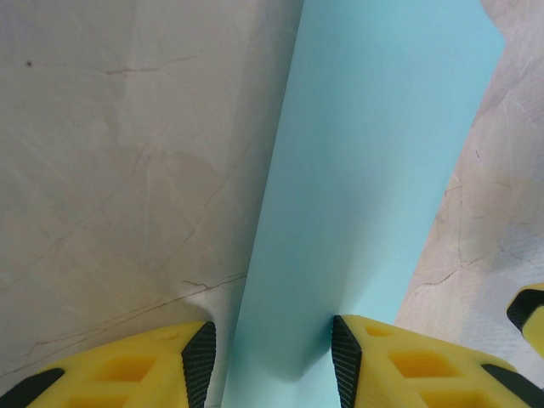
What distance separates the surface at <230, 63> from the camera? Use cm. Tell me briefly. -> The camera is 6.8 cm from the surface at <230, 63>.
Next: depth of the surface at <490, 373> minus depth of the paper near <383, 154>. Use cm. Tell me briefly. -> Just about -3.6 cm.
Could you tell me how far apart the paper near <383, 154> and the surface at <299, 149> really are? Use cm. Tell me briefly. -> That's roughly 3.1 cm.
